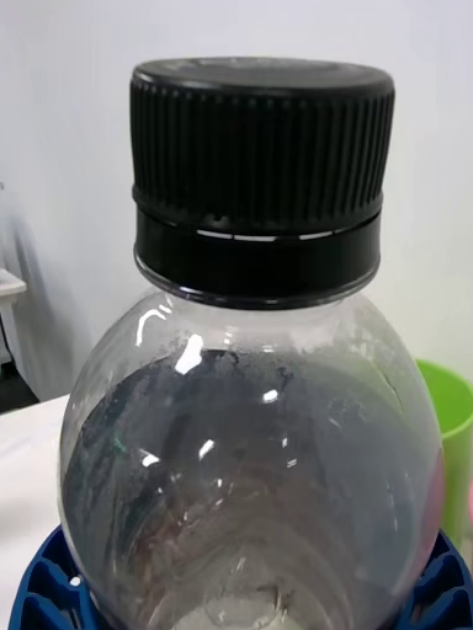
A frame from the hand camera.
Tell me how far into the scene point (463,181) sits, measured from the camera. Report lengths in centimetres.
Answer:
43.9 cm
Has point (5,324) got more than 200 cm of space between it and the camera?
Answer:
Yes
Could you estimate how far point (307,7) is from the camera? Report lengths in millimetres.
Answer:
538 mm
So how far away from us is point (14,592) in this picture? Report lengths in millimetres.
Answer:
475 mm
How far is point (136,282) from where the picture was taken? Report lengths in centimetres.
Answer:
111.7 cm
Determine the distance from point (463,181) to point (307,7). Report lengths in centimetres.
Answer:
26.7 cm
